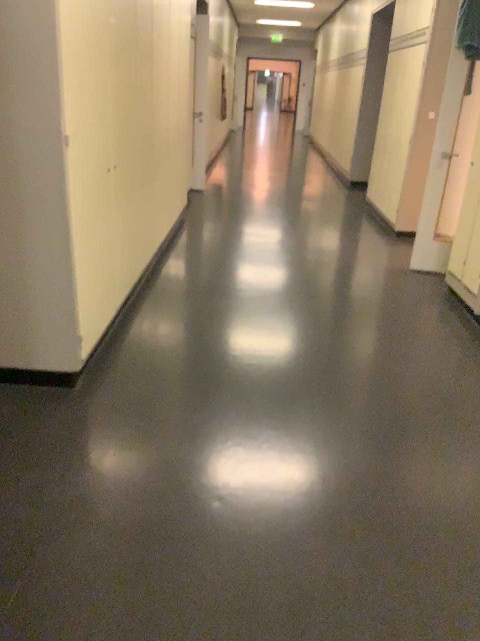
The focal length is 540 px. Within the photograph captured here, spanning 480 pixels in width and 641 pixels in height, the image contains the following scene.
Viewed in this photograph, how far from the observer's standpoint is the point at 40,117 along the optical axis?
2.10 meters

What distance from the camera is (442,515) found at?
6.41ft

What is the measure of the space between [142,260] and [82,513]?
2425 millimetres

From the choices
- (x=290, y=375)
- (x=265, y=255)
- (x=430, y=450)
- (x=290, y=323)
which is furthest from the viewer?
(x=265, y=255)

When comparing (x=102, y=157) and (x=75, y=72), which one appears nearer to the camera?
(x=75, y=72)

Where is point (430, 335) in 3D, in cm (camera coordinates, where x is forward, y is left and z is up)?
(343, -122, -14)

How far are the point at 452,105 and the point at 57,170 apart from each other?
3254 mm

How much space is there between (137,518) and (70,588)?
1.07 feet

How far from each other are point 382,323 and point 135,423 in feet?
6.20

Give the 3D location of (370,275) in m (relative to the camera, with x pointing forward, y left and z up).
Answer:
(4.45, -1.08, 0.31)

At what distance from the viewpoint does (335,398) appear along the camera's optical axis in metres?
2.64

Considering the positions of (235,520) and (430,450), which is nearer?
(235,520)

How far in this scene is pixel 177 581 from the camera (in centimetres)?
161

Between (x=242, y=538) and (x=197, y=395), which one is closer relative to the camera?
(x=242, y=538)

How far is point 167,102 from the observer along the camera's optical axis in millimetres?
4422

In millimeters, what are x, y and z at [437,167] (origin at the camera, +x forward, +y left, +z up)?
(4344, -1605, 1176)

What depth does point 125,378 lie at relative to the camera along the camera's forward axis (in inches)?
107

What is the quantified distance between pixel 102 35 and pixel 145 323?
1.59m

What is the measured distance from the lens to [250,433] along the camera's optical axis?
7.65 feet

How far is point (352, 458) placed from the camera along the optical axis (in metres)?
2.22

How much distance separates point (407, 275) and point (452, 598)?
10.6 feet

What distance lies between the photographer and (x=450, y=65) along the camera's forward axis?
414cm

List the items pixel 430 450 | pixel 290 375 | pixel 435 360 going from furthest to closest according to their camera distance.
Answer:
pixel 435 360 → pixel 290 375 → pixel 430 450
